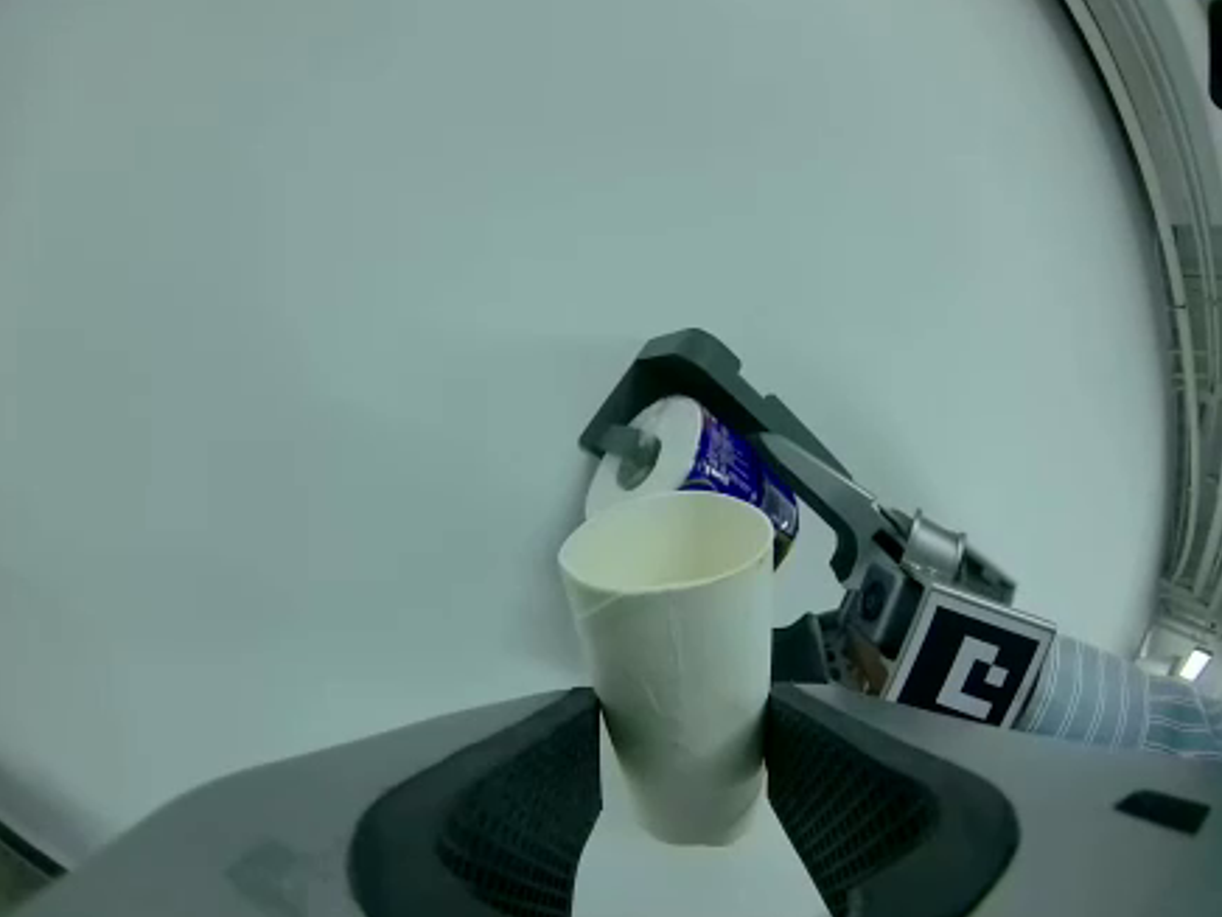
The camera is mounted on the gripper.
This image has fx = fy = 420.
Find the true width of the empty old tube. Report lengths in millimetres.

about 43 millimeters

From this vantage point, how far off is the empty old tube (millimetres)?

about 85 millimeters

